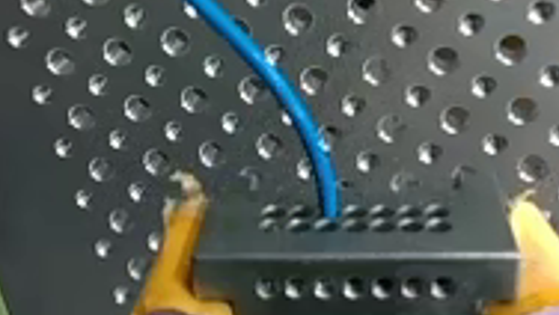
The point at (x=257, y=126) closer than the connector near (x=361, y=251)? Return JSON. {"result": false}
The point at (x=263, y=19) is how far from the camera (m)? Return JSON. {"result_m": 0.268}
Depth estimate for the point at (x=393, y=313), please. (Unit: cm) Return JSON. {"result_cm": 11.4}
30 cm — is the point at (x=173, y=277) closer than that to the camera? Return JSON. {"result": true}
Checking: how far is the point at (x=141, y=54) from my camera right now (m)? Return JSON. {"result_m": 0.282}
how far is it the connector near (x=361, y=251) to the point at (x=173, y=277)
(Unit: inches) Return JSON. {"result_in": 1.0}
